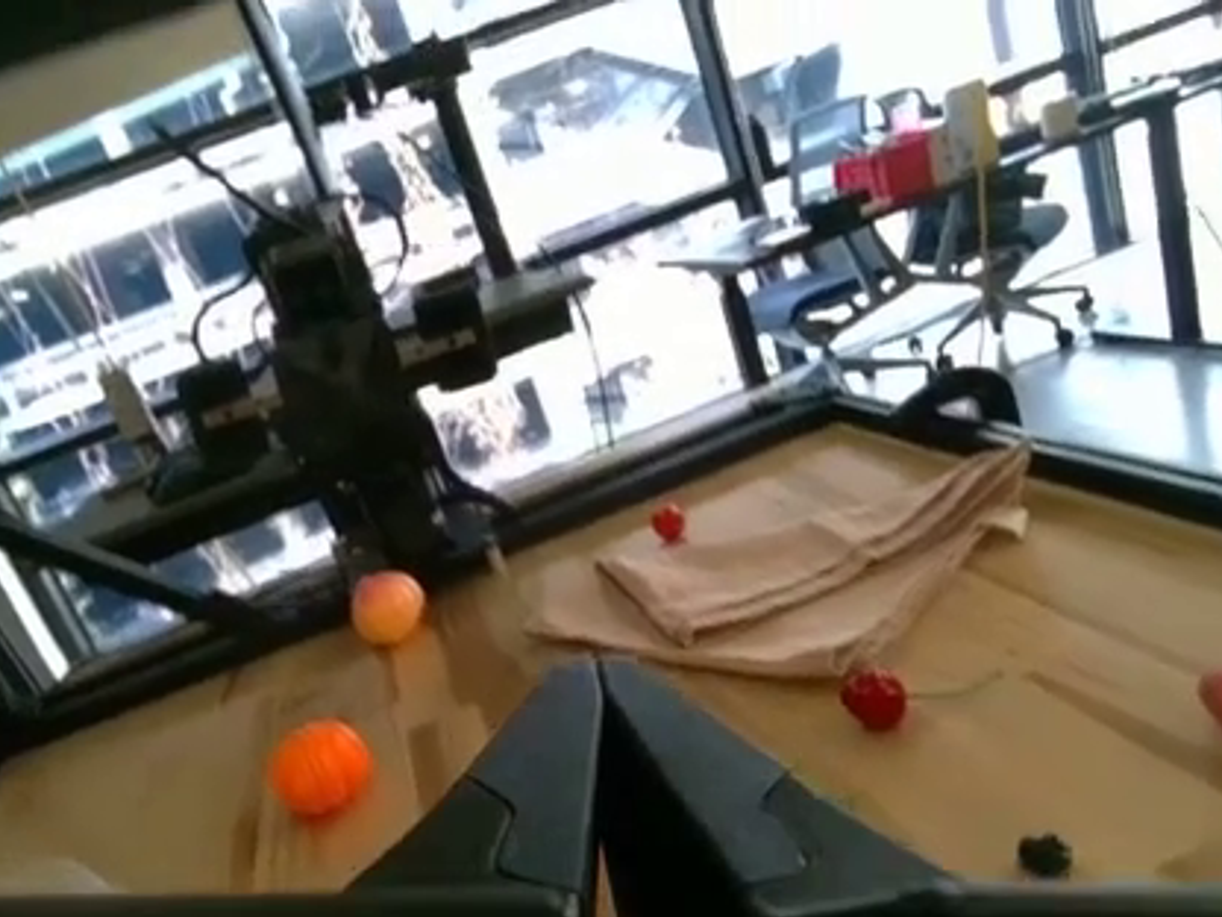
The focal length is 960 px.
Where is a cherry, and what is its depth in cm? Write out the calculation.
Position in the image: (870, 686)
Opposite edges: (851, 673), (901, 722)
Span in pixels = sqrt((901 - 851)^2 + (722 - 673)^2) = 70 px
True span ≈ 2.8 cm
Distance from the camera = focal length * true span / span in pixels = 960 * 2.8 / 70 = 38.4 cm
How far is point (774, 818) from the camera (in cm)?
6.7
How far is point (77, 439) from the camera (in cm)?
329.9
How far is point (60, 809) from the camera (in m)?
0.609
